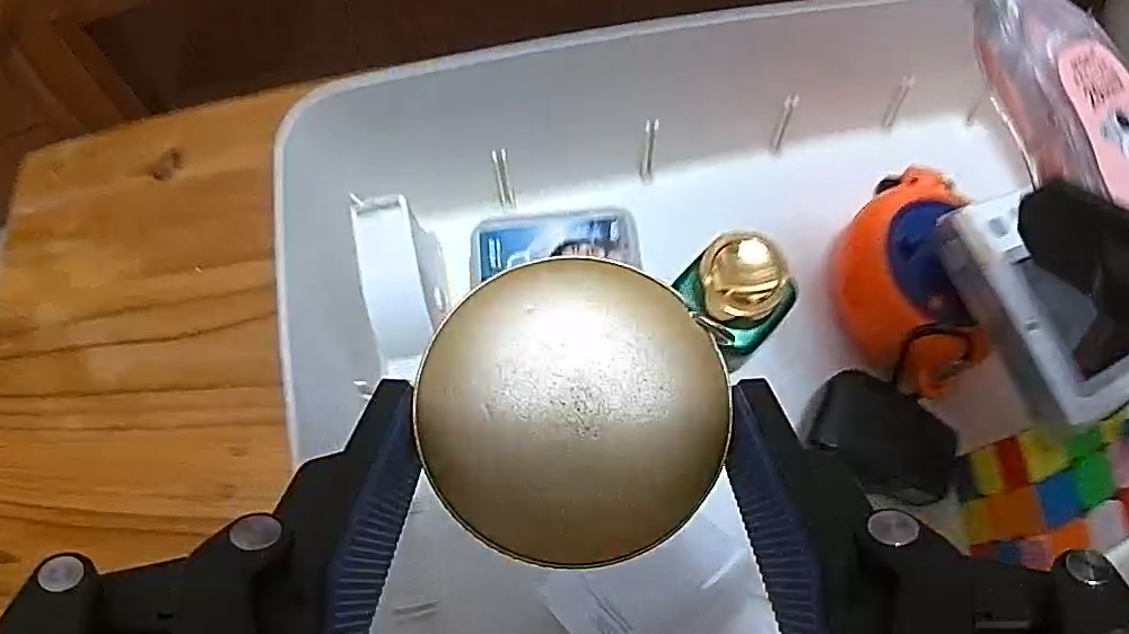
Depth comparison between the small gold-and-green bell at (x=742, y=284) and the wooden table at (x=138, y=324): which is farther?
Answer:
The wooden table
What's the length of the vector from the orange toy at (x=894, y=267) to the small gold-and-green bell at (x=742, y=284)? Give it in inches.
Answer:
About 2.4 in
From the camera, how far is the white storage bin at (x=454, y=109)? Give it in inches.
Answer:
About 8.9 in
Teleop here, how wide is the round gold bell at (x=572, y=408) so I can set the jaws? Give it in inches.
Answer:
About 2.0 in
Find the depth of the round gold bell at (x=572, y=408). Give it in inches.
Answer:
About 4.0 in
